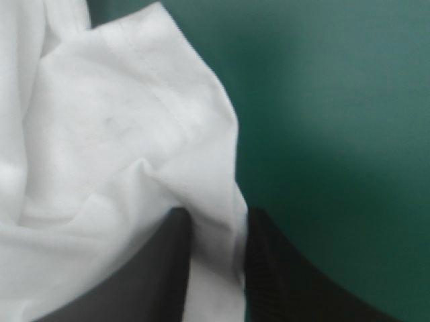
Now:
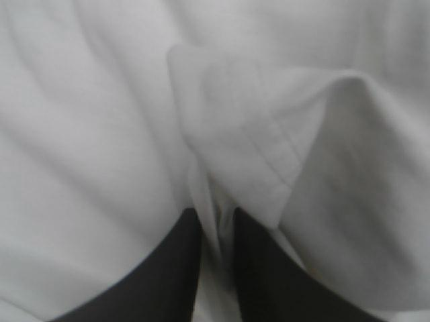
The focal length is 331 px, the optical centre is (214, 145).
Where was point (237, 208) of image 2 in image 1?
moved
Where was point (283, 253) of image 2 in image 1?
on the gripper
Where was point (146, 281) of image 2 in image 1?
on the gripper
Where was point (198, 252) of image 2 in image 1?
on the gripper
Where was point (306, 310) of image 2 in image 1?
on the gripper
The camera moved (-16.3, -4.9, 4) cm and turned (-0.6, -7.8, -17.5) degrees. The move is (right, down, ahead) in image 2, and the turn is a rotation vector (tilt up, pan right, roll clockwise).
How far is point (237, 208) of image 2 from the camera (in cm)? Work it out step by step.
Match in image 1: it moved, so can't triangulate
Depth by eye ~ 11.9 cm
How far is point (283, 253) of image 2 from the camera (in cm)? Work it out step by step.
Match in image 1: it moves with the camera, so can't triangulate
Depth by eye ~ 8.9 cm
